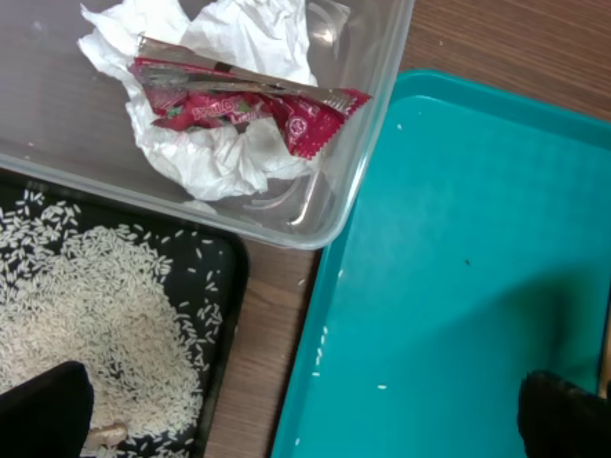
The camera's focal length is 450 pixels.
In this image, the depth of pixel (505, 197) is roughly 33.3 cm.
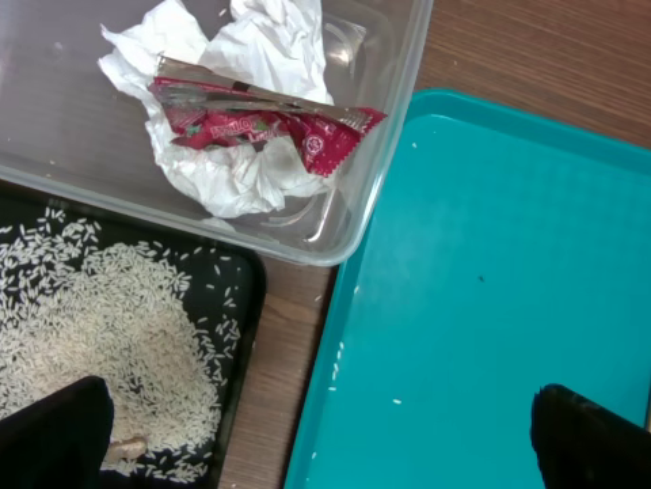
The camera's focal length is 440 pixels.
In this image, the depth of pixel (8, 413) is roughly 29.3 cm.
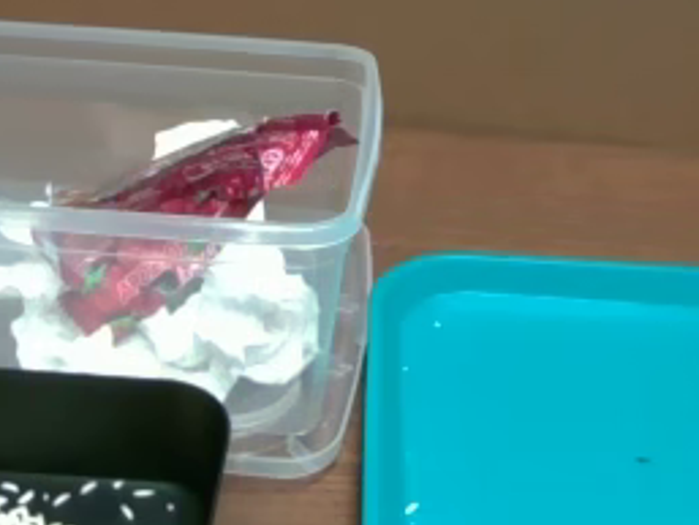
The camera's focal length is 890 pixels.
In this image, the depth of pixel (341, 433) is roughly 33.7 cm.
